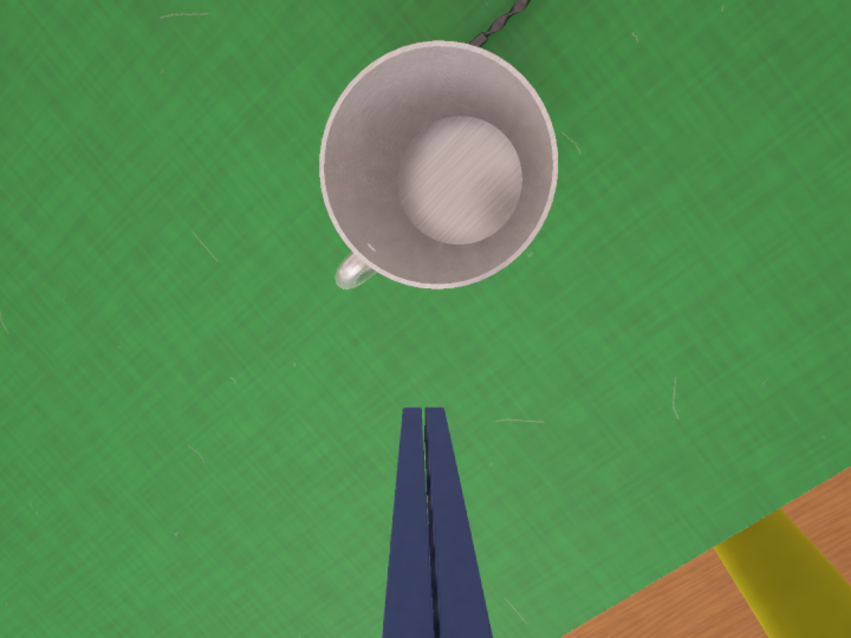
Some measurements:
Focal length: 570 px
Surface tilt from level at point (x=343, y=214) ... 90°
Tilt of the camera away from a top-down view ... 14°
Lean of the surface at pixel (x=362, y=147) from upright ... 2°
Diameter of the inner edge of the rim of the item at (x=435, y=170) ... 8.8 cm
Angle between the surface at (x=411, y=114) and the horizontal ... 85°
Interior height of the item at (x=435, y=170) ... 12.0 cm
